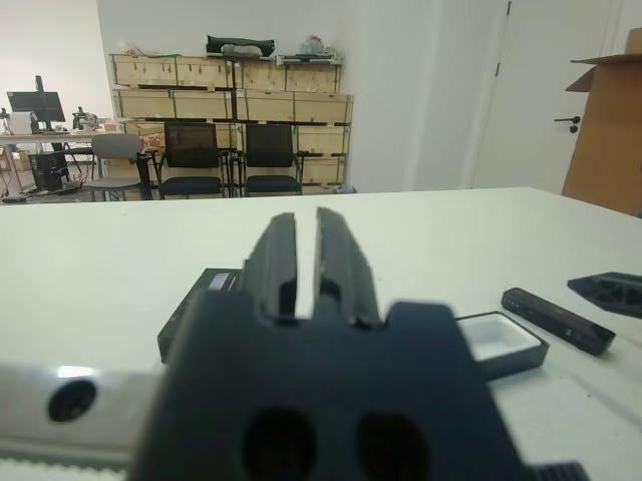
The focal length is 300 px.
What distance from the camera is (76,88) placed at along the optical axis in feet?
9.89

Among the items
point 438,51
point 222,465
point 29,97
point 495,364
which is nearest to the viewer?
point 222,465

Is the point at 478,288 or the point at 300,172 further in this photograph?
the point at 300,172

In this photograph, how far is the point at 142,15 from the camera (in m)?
2.45

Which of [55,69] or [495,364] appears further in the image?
[55,69]

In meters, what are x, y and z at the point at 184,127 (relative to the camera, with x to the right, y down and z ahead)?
(-0.941, -0.903, 2.337)

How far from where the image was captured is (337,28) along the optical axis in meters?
2.68

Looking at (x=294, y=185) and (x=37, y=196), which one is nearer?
(x=294, y=185)

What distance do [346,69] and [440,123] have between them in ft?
3.15

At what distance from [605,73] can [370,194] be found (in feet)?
6.38

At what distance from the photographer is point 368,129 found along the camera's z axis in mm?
2604

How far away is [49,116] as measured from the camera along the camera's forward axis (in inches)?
115.14

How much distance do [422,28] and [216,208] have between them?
103.13 inches

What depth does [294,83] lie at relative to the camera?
2.67m

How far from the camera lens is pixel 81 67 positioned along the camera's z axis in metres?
2.96

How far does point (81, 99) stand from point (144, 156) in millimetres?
1828

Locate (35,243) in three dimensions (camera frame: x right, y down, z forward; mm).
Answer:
(-398, 2, 435)

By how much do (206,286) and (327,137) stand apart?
2.63m

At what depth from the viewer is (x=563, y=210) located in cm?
65.3

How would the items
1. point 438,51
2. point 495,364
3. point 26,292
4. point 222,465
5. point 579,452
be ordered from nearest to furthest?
point 222,465
point 579,452
point 495,364
point 26,292
point 438,51

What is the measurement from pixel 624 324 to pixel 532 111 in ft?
8.31

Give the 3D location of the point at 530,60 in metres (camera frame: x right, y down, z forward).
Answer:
(1.642, -1.314, 2.101)

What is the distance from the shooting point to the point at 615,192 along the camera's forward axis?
1635 millimetres
